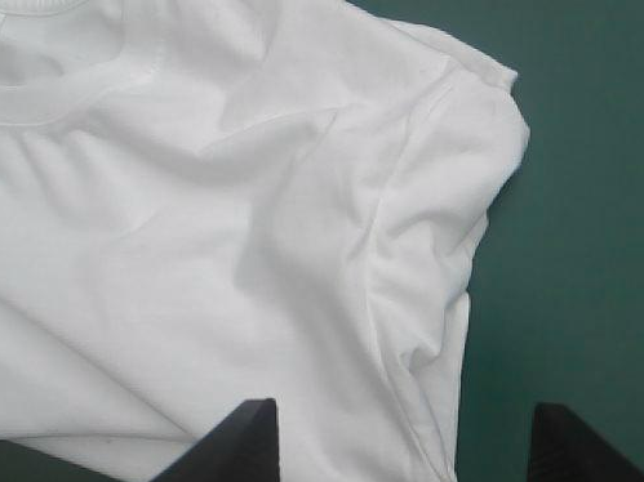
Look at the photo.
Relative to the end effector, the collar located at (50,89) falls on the left.
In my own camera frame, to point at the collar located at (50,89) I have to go up.
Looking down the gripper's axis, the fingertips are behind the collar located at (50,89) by 244 mm.
